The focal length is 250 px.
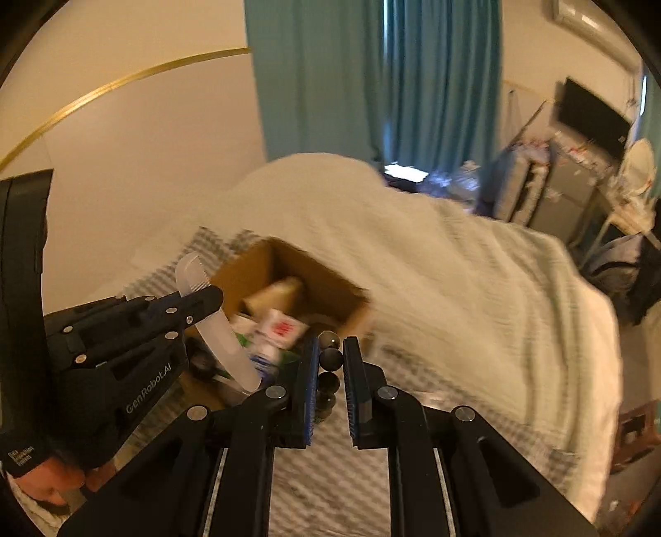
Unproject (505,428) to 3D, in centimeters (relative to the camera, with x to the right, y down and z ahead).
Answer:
(31.4, 27.3, 30.9)

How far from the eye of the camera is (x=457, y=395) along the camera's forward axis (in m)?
0.359

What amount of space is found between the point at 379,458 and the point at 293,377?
1.074 feet

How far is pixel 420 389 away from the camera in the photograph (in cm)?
36.2

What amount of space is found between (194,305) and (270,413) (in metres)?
0.085

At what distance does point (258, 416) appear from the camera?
62 millimetres

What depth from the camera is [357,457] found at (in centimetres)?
29.9

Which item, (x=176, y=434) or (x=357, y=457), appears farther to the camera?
(x=357, y=457)

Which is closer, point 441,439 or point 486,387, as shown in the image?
point 441,439

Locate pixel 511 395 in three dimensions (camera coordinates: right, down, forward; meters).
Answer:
(0.337, 0.224, 0.342)

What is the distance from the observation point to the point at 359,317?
0.347 m

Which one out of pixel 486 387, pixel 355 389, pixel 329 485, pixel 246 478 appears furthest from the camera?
pixel 486 387

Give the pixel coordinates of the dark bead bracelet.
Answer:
[331,358]

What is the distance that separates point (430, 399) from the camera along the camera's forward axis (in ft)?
1.151

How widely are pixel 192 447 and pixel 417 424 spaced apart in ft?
0.203

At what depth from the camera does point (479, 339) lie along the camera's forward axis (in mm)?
421

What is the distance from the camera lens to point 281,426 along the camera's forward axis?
0.209ft

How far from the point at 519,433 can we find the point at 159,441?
1.726 ft
